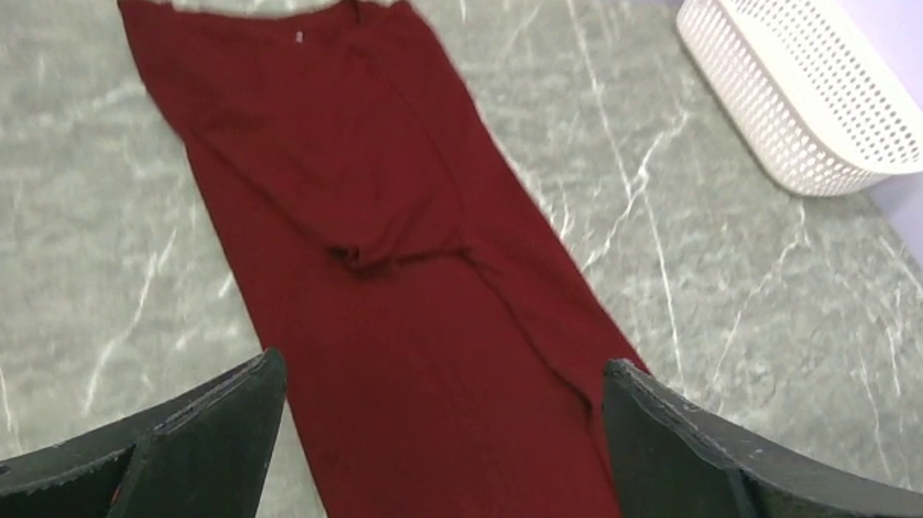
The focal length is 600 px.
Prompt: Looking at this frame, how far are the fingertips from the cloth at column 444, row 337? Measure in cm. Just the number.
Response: 28.1

